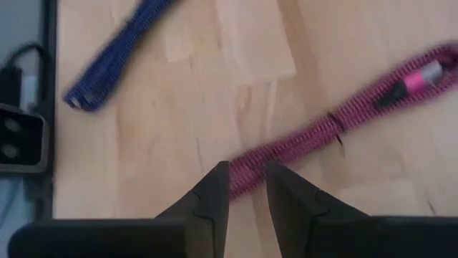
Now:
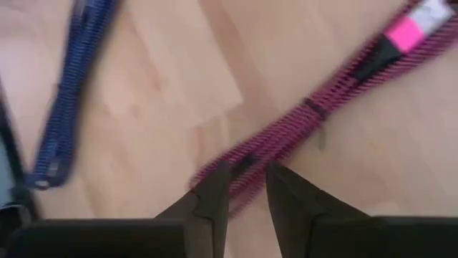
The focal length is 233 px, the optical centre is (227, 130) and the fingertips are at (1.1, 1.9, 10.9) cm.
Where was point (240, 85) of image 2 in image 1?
[297, 61]
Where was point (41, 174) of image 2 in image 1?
[78, 93]
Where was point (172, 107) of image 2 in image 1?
[228, 64]
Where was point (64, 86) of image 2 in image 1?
[133, 23]
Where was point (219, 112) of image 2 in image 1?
[271, 78]
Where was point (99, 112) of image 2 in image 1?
[154, 56]
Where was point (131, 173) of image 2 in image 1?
[171, 115]
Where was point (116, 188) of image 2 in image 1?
[151, 126]
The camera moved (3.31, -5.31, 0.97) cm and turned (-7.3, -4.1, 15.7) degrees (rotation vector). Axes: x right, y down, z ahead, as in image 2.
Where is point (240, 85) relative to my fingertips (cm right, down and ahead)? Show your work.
Same point in image 1: (297, 61)
Lens distortion: small
Corrected for the turn = (297, 61) rotated by (7.3, 4.1, -15.7) degrees = (292, 5)
Shift in y = 5 - 85 = -80 px
Pixels from centre = 5 - 130 = -125 px
Depth = (focal length · move down - pixels from centre · move ahead) / shift = (233 · (-5.31) - (-125) · 0.97) / (-80) = (-1237.23 - (-121.25)) / (-80) = -1115.98 / (-80) = 13.9 cm
Right of the camera = (x - centre x) · depth / focal length = (240 - 227) · 13.9 / 233 = 0.8 cm
Down from the camera = (y - centre y) · depth / focal length = (85 - 130) · 13.9 / 233 = -2.7 cm
Offset = (right, down, depth) - fingertips = (0.8, -2.7, 13.9) - (1.1, 1.9, 10.9) = (-0.3, -4.6, 3.0) cm
Would the fingertips close on that exact spot? no
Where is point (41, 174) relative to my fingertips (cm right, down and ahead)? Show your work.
Same point in image 1: (78, 93)
Lens distortion: small
Corrected for the turn = (78, 93) rotated by (7.3, 4.1, -15.7) degrees = (90, 103)
Shift in y = 103 - 174 = -71 px
Pixels from centre = 103 - 130 = -27 px
Depth = (focal length · move down - pixels from centre · move ahead) / shift = (233 · (-5.31) - (-27) · 0.97) / (-71) = (-1237.23 - (-26.19)) / (-71) = -1211.04 / (-71) = 17.1 cm
Right of the camera = (x - centre x) · depth / focal length = (41 - 227) · 17.1 / 233 = -13.7 cm
Down from the camera = (y - centre y) · depth / focal length = (174 - 130) · 17.1 / 233 = 3.2 cm
Offset = (right, down, depth) - fingertips = (-13.7, 3.2, 17.1) - (1.1, 1.9, 10.9) = (-14.8, 1.3, 6.2) cm
Would the fingertips close on that exact spot? no
